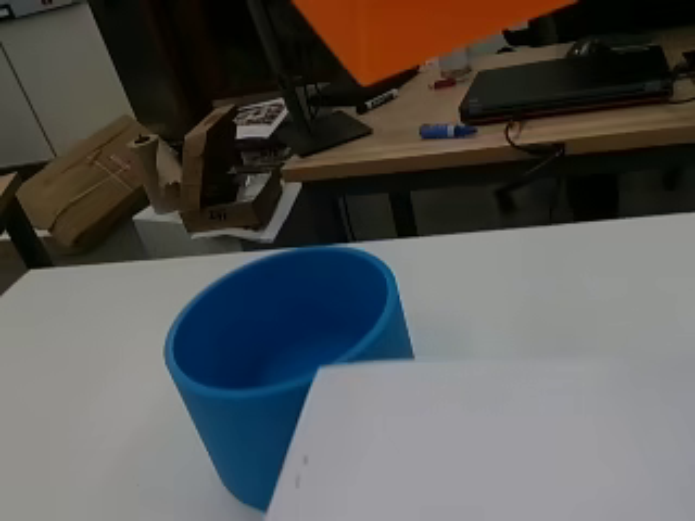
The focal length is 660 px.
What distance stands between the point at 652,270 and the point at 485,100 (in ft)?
2.390

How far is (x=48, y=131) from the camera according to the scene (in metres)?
3.835

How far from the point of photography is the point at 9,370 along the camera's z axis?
66.3cm

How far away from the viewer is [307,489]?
227 millimetres

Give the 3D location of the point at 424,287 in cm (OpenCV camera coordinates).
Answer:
(6.9, 2.5, 61.3)

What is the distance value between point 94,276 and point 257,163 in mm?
1014

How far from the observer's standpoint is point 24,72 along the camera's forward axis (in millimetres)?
3645

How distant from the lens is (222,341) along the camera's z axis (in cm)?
51.1

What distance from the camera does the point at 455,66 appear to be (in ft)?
4.920

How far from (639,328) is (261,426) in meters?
0.295

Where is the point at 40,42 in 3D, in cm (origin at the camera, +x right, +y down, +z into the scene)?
(-164.6, -116.0, 352.5)

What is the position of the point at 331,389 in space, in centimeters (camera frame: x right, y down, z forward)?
(-0.8, 5.2, 26.5)

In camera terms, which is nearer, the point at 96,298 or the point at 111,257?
the point at 96,298

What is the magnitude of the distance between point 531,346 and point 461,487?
0.320m

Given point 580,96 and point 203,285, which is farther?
point 580,96

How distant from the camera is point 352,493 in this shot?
22.0 cm

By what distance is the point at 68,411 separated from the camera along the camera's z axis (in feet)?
1.914

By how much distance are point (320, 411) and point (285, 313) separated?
0.941ft

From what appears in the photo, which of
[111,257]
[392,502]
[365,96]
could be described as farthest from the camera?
[111,257]

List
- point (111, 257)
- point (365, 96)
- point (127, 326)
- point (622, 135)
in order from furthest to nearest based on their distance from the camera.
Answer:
point (111, 257) → point (365, 96) → point (622, 135) → point (127, 326)

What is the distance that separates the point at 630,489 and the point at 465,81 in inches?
53.40

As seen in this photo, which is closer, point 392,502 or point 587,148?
point 392,502

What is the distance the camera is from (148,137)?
1.701 m
